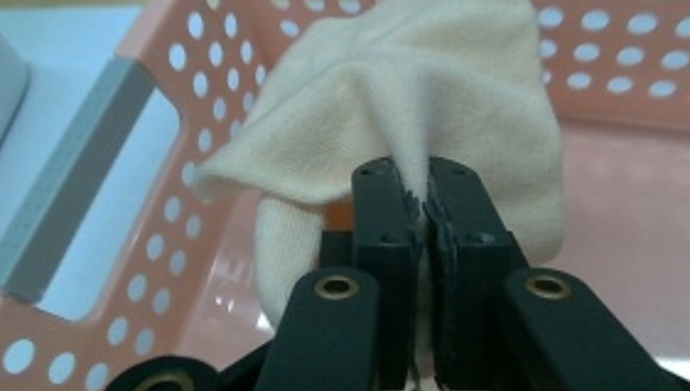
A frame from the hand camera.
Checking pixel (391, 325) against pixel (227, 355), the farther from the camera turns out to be pixel (227, 355).
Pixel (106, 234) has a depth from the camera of 246 millimetres.
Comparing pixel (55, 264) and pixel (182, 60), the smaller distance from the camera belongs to pixel (55, 264).
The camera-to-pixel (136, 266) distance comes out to 184 millimetres.
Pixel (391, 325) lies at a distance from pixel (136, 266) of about 130 millimetres.
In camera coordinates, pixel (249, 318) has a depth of 210 millimetres.
